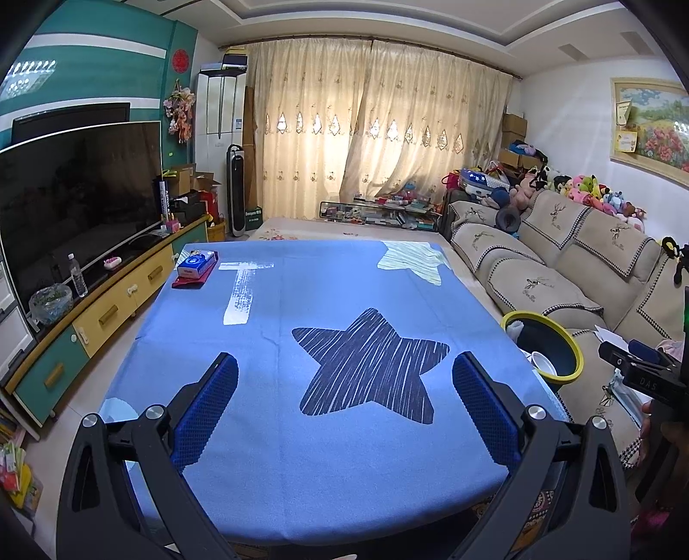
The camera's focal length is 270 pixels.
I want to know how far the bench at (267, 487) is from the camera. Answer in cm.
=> 17.6
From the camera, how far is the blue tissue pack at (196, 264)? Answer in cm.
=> 45.3
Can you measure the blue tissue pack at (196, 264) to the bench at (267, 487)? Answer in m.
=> 0.412
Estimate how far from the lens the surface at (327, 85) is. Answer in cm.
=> 228.9
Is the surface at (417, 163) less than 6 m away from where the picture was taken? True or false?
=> true
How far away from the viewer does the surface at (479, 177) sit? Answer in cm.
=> 210.9
